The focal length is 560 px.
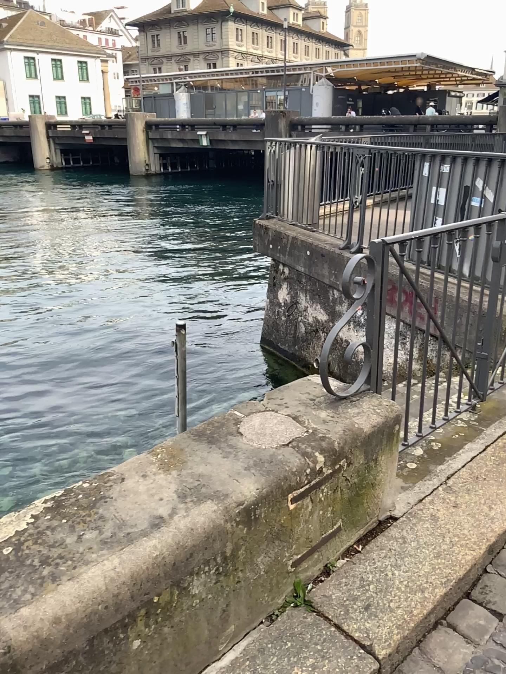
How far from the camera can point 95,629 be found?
49.3 inches

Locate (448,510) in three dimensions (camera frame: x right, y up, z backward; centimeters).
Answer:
(77, -71, -219)

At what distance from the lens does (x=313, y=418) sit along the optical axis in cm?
197

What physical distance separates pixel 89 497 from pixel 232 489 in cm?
39

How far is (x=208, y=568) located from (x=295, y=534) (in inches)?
14.5

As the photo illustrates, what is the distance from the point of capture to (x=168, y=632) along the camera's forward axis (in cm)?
144

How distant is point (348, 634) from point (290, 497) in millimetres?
433

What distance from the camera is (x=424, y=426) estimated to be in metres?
2.79

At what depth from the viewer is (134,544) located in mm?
1363

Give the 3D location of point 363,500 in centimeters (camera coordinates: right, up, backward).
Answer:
(41, -63, -206)

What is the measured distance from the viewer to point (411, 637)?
173cm

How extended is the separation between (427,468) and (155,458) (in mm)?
1326

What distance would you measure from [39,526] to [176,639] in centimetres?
46

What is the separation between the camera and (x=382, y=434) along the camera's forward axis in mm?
2031

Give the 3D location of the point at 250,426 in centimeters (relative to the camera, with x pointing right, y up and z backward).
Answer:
(-1, -33, -190)

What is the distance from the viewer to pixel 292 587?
1.79m

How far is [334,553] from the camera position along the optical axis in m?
1.96
